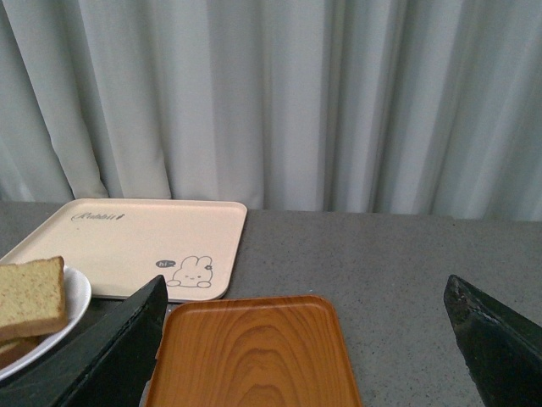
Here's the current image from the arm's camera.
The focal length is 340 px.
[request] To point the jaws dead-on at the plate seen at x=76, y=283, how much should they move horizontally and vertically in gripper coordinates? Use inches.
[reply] left by 10.3in / down by 9.2in
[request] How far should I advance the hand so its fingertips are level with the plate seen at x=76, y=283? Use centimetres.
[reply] 25.0cm
